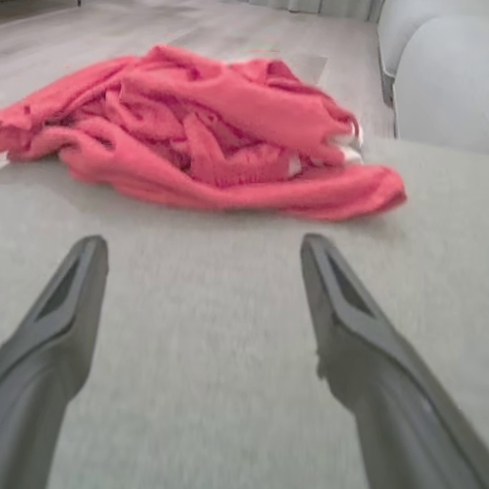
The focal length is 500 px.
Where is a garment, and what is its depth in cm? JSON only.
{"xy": [200, 129], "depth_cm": 29.9}
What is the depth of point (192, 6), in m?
3.272
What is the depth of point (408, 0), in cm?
202.1
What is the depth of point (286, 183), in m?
0.306
